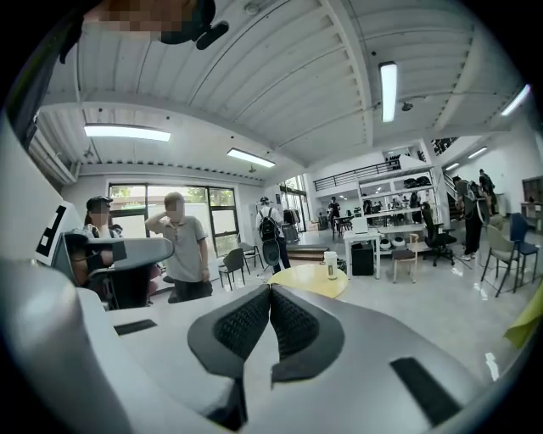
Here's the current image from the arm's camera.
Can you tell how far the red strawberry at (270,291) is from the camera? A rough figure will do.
No red strawberry in this image.

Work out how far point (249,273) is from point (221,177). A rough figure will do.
About 2.8 metres.

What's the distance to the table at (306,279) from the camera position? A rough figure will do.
About 0.9 metres.

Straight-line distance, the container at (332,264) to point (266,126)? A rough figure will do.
About 2.3 metres.

